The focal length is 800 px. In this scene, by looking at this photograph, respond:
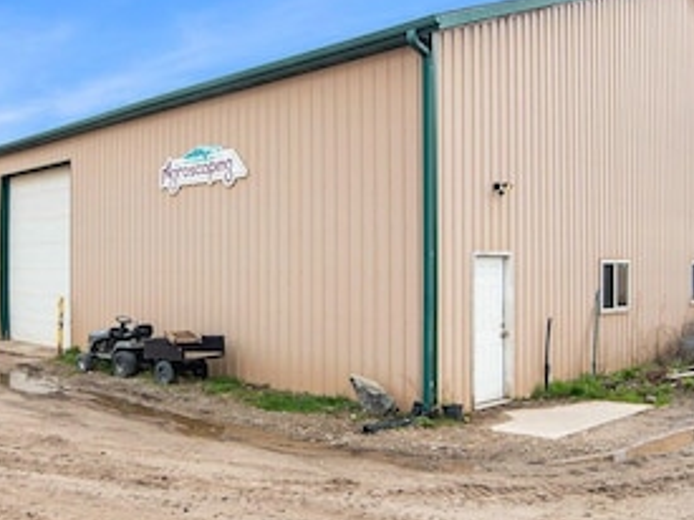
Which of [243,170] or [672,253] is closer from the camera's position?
[243,170]

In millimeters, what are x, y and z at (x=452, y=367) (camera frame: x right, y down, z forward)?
(1315, 1390, 10711)

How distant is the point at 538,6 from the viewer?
12797mm

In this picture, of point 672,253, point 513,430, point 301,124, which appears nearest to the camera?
point 513,430

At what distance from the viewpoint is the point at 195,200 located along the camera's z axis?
13.6m

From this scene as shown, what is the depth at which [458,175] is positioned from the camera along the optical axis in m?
10.9

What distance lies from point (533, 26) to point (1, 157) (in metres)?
12.8

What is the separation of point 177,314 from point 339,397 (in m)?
4.09

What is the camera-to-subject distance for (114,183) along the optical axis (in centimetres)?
1545

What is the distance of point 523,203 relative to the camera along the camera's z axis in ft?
40.5

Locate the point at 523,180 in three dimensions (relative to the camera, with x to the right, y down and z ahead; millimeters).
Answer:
(2522, -1169, 12356)

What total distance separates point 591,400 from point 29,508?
8690 millimetres

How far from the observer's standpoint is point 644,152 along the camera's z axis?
15.9 m

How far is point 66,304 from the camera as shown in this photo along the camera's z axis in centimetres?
1682

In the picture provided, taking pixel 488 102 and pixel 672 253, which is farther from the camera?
pixel 672 253

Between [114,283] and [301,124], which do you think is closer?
[301,124]

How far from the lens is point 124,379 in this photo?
13017 mm

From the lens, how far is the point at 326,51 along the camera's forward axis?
11.3 metres

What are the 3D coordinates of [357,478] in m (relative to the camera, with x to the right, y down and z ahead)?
(0.06, 2.00, 7.43)

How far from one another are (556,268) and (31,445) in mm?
8390

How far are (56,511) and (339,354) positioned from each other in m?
5.95

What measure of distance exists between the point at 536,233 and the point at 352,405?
3972 mm

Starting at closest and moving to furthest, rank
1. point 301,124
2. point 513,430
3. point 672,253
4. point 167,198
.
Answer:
point 513,430
point 301,124
point 167,198
point 672,253
